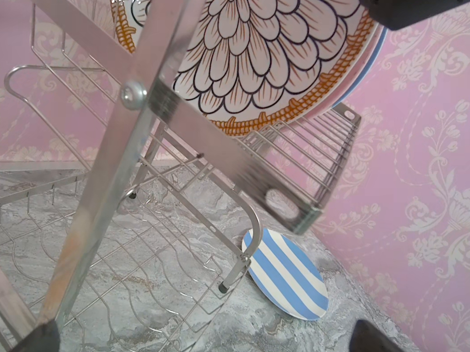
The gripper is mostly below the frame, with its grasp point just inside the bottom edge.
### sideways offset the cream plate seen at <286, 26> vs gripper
Laterally, the cream plate seen at <286, 26> lies away from the gripper tips by 5.1 centimetres right.

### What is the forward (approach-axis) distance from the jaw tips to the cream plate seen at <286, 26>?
Along where the gripper points, the separation between its tips and the cream plate seen at <286, 26> is 14.2 centimetres.

